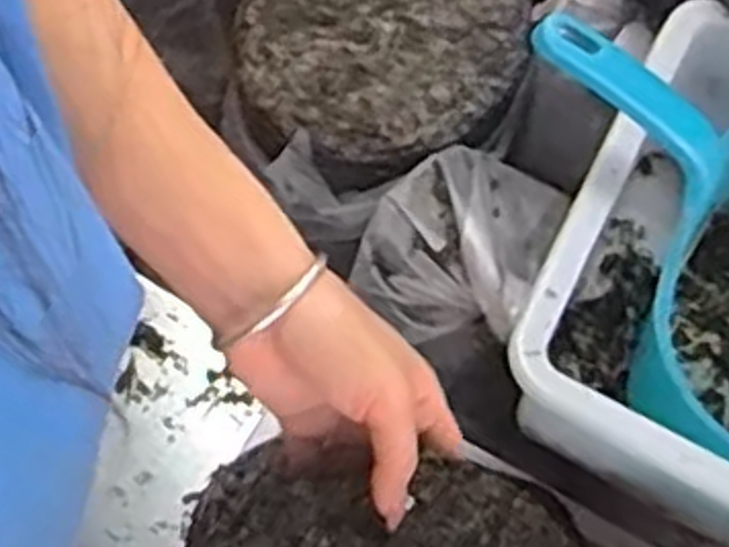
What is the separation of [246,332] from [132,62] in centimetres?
11.9

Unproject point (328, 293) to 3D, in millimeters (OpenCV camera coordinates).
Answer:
(-15, 8, 485)

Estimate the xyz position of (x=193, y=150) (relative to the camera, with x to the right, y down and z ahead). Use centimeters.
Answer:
(-7.0, -5.0, 47.3)

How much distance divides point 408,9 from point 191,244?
41.0 centimetres

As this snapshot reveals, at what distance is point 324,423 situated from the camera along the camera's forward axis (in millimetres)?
536

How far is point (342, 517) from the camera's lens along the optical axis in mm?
524

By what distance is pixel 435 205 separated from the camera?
74.7 cm

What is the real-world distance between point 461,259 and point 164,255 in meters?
0.282

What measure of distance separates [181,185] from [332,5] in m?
0.402

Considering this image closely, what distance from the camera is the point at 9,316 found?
31.6cm

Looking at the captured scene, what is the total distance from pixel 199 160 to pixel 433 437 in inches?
6.36

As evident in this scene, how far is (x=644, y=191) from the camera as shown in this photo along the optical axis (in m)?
0.756

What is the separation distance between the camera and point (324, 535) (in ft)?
1.715

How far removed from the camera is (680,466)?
560 mm

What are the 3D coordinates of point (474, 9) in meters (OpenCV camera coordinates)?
(0.074, -0.183, 0.830)

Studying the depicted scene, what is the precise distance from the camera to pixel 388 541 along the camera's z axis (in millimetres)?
521

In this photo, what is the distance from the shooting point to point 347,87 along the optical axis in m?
0.819
